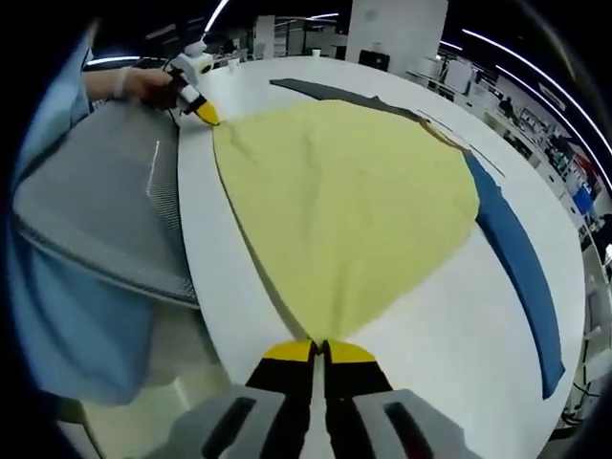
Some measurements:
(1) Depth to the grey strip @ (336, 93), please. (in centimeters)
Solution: 38.9 centimeters
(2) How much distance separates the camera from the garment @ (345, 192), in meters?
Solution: 0.186 meters
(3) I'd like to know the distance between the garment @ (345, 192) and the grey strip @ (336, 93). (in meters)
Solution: 0.379 meters
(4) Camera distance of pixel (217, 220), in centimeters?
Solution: 16.1 centimeters
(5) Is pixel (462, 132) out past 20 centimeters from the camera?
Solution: yes
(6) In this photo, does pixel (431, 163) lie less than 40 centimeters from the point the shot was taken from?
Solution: yes
